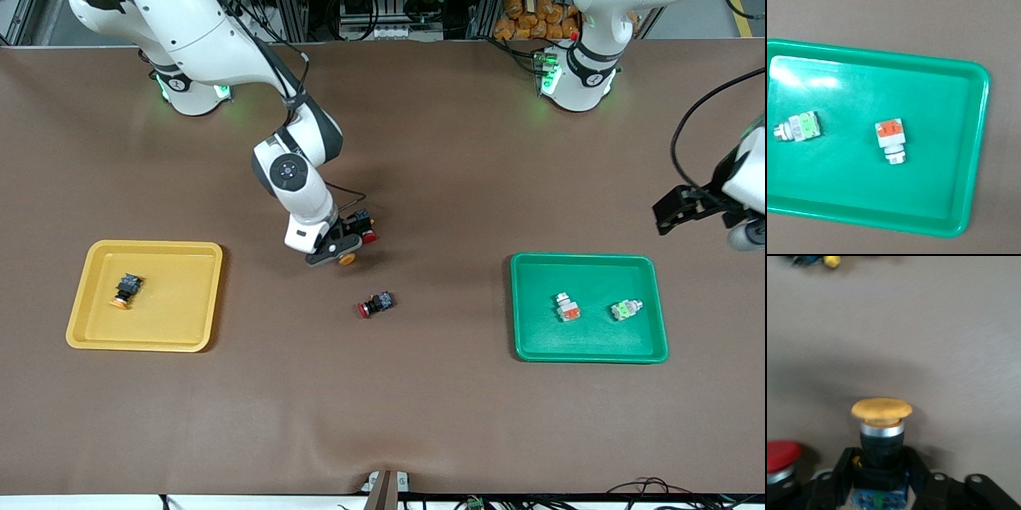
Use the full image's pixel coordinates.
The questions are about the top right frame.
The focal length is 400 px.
[request] What is the distance between the camera and the tray seen at column 860, row 212? Measure in inches. No need to be exact.
[reply] approximately 23 inches
[request] Determine the distance from the spot at column 889, row 198 to the tray seen at column 860, row 212. Measure in inches. No need to be exact.
[reply] approximately 2 inches
[request] Checking: how far is the spot at column 996, row 84 from my camera right now? Measure in inches. No need to be exact.
[reply] approximately 23 inches
[request] What depth does the camera see the spot at column 793, row 189 at? Measure in inches. No need to be exact.
[reply] approximately 23 inches
